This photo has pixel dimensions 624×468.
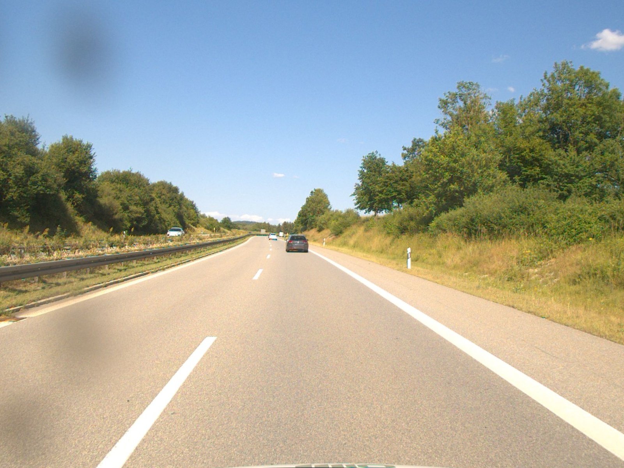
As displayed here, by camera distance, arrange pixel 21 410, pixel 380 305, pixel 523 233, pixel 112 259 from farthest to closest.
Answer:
pixel 523 233, pixel 112 259, pixel 380 305, pixel 21 410

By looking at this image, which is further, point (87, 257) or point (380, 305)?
point (87, 257)

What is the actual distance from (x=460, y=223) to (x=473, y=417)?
3457 centimetres

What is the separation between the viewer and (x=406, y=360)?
7.66 m

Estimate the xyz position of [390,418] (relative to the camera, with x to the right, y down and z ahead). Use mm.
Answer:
(659, 1475, 5284)

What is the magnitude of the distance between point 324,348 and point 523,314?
524cm

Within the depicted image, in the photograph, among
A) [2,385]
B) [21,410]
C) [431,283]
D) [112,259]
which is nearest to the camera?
[21,410]

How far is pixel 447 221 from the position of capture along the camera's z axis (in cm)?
4207

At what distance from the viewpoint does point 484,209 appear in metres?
34.8

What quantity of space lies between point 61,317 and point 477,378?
766 cm

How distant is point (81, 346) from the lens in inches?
334

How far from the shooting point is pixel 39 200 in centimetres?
6231

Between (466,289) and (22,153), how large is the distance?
49.5m

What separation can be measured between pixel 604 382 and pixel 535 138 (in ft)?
189

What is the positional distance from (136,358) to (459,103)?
71.8 metres

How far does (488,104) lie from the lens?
2973 inches

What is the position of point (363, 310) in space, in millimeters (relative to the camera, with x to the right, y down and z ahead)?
(1023, 1445, 12512)

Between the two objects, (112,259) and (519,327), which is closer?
(519,327)

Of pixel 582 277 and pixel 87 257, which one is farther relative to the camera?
pixel 582 277

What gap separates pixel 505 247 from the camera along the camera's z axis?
30391 mm

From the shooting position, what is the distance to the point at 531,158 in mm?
59486

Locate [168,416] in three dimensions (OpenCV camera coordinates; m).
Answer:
(-1.22, 1.48, 5.37)

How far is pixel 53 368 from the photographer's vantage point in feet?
23.2
